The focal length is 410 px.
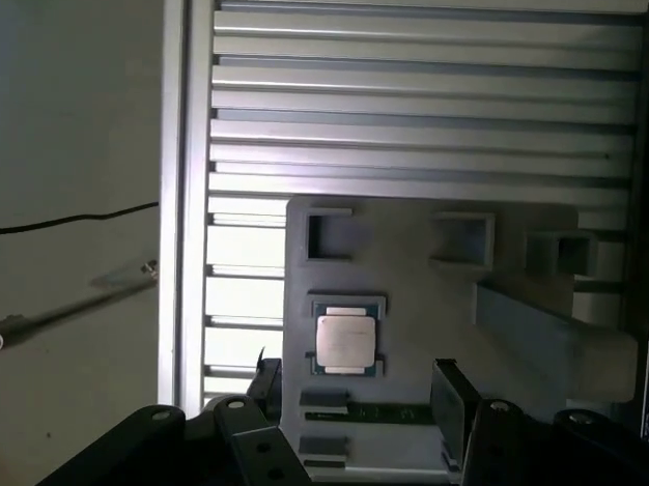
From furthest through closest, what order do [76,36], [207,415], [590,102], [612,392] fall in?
1. [76,36]
2. [590,102]
3. [612,392]
4. [207,415]

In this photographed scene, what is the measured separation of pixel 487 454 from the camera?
0.084 m

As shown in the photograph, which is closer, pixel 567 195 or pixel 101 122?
pixel 567 195

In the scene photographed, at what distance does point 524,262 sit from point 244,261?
21.1 centimetres

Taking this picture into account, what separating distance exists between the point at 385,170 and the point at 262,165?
0.092 metres

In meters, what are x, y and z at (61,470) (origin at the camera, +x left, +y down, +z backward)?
(0.050, 0.043, -0.077)

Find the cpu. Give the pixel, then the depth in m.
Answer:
[345,342], 0.295 m

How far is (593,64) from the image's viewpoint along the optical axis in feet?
0.984

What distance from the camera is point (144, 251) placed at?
116.1 centimetres

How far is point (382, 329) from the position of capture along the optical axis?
309 millimetres

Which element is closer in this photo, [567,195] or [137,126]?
[567,195]

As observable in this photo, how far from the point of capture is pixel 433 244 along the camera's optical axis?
305mm

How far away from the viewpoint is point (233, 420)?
100 mm

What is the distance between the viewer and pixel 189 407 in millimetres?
322

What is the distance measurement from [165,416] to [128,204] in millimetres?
1186

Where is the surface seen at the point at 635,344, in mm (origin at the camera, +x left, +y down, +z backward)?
(-129, 42, -167)

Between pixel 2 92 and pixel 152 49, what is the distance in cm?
44.7

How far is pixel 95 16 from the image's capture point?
44.42 inches
